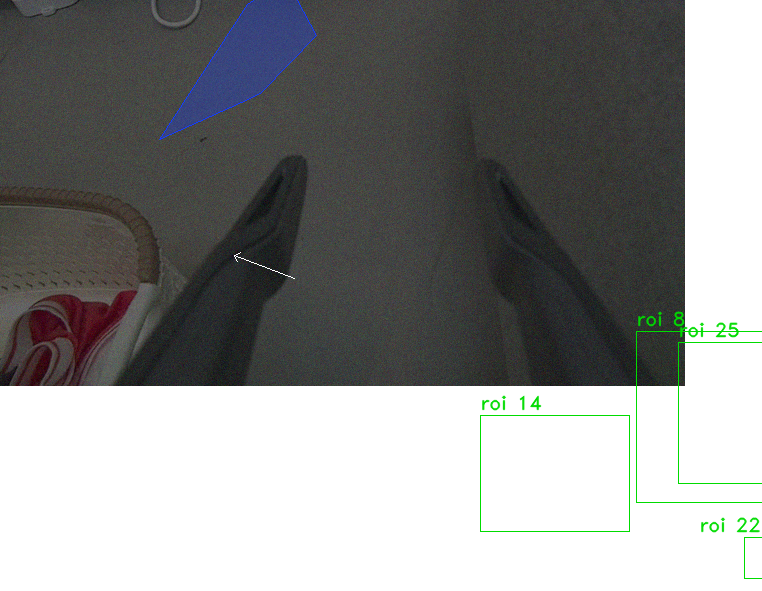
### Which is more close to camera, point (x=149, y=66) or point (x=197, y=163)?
Point (x=197, y=163) is closer.

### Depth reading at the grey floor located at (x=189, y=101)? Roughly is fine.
Depth: 21 inches.

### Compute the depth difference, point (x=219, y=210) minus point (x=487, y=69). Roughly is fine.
That's about 8 inches.

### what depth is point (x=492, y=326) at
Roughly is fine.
14 inches or so.

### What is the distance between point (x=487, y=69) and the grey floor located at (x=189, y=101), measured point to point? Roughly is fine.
The distance is about 16 inches.

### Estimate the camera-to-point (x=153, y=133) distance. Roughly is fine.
20 inches or so.

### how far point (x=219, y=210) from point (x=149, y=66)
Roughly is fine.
Roughly 10 inches.

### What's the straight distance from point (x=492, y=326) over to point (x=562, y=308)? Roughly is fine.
Roughly 12 inches.

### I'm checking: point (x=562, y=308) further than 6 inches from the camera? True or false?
false

